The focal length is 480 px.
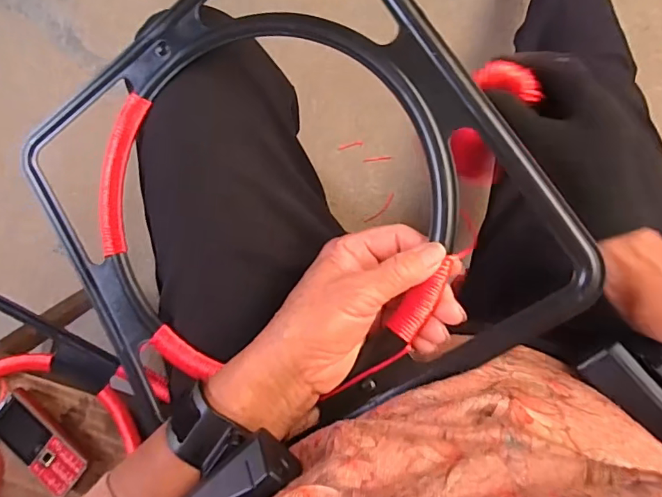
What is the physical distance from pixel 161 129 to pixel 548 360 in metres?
0.326

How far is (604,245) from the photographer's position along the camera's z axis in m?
0.306

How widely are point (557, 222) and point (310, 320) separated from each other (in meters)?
0.156

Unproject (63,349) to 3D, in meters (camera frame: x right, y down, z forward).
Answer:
(-0.325, 0.119, 0.584)

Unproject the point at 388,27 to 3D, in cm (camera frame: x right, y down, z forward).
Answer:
(10.3, -40.8, 85.2)

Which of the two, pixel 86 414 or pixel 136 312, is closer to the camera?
pixel 136 312

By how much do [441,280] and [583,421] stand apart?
0.343 ft

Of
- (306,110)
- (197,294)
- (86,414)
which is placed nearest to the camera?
(197,294)

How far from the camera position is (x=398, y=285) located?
11.50 inches

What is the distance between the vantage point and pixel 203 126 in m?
0.359

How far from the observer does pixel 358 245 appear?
32.4 centimetres

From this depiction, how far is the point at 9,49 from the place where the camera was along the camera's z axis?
3.142 feet

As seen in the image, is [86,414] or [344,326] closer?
[344,326]

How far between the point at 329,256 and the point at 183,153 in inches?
5.68

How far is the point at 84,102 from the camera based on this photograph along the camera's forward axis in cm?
37.7

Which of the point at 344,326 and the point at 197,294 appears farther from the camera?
the point at 197,294

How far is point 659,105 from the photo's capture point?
2.545 ft

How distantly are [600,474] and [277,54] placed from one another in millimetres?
748

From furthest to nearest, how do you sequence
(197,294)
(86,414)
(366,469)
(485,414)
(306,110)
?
(306,110), (86,414), (197,294), (485,414), (366,469)

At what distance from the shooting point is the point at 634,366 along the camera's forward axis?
30.1 centimetres

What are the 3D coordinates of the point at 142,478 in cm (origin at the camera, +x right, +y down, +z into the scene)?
(-11.7, 13.9, 30.7)

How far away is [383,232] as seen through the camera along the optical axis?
325 millimetres

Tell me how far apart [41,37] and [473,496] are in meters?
1.105
